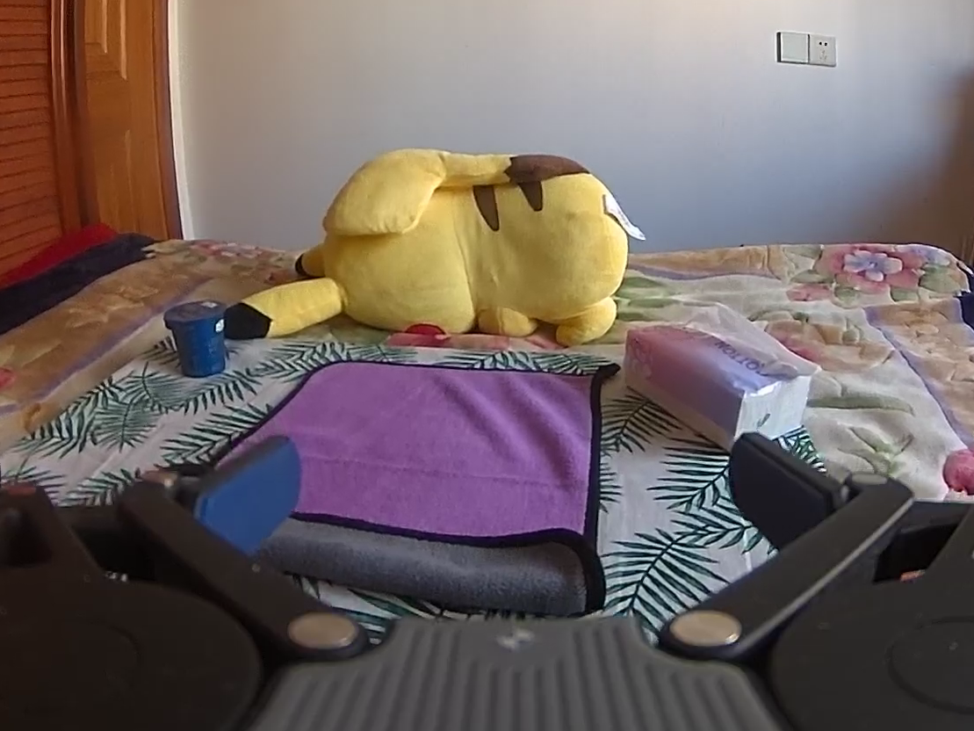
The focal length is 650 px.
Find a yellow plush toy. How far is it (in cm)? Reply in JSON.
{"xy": [502, 244], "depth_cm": 77.1}
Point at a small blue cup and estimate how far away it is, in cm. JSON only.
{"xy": [195, 323], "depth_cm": 59.5}
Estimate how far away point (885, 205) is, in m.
1.630
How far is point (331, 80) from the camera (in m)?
1.792
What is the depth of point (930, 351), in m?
0.686
